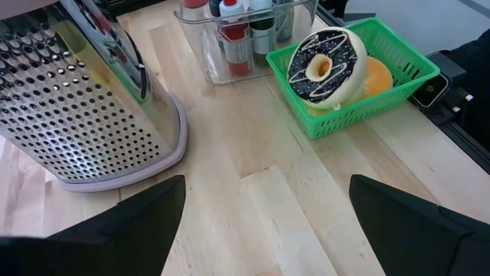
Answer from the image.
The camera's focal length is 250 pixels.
1. As the camera sees it, on which side, left or right, is the chocolate donut near (329,60) free to be touched without a sideways swipe also catching the white bottle cap near (225,11)?
Right.
2. Name the side of the white bottle cap near (225,11) where the chocolate donut near (329,60) isn't, left or right.
Left.
